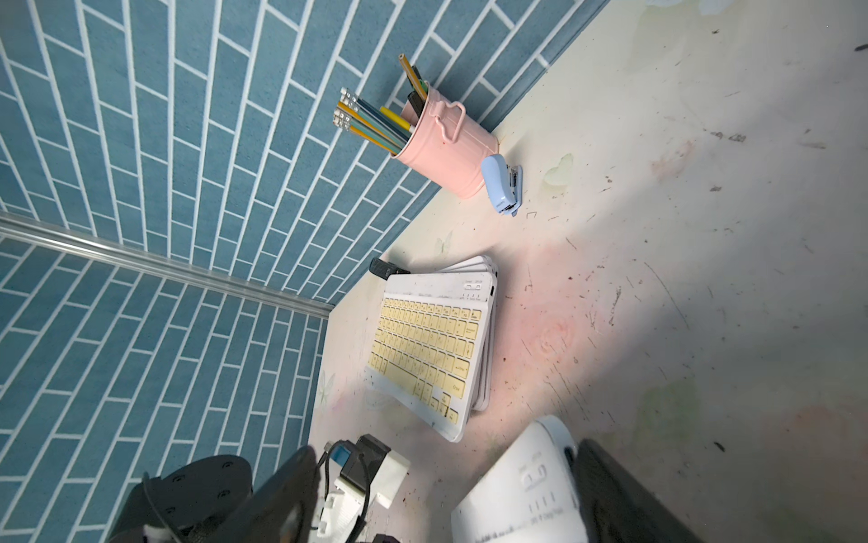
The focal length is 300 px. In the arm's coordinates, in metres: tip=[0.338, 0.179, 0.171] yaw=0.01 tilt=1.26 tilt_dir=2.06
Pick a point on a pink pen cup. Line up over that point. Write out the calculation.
Pink pen cup: at (447, 148)
Going straight down, the gripper lands at: (670, 468)
Gap right in the picture ≈ -0.105 m
Gap up in the picture ≈ 0.316 m
Picture right, in the arm's axes = (cos(yaw), sin(yaw)) = (cos(0.01), sin(0.01)) = (1.000, 0.010)
Picture up, in the arm's axes = (-sin(yaw), cos(yaw)) = (-0.010, 1.000)
Move = gap right · picture right + gap up · picture up = -0.105 · (1.000, 0.010) + 0.316 · (-0.010, 1.000) = (-0.108, 0.315) m
New position = tip + move = (0.338, 0.179) + (-0.108, 0.315) = (0.230, 0.494) m
Distance to move = √((-0.108)² + 0.315²) = 0.333 m
Lined up to begin with (within 0.02 m)? 0.333 ≥ 0.02, so no
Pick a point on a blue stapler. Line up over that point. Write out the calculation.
Blue stapler: at (502, 178)
Going straight down, the gripper lands at: (670, 468)
Gap right in the picture ≈ -0.062 m
Gap up in the picture ≈ 0.255 m
Picture right, in the arm's axes = (cos(yaw), sin(yaw)) = (cos(0.01), sin(0.01)) = (1.000, 0.010)
Picture up, in the arm's axes = (-sin(yaw), cos(yaw)) = (-0.010, 1.000)
Move = gap right · picture right + gap up · picture up = -0.062 · (1.000, 0.010) + 0.255 · (-0.010, 1.000) = (-0.065, 0.254) m
New position = tip + move = (0.338, 0.179) + (-0.065, 0.254) = (0.273, 0.433) m
Distance to move = √((-0.065)² + 0.254²) = 0.262 m
Lined up to begin with (within 0.02 m)? 0.262 ≥ 0.02, so no
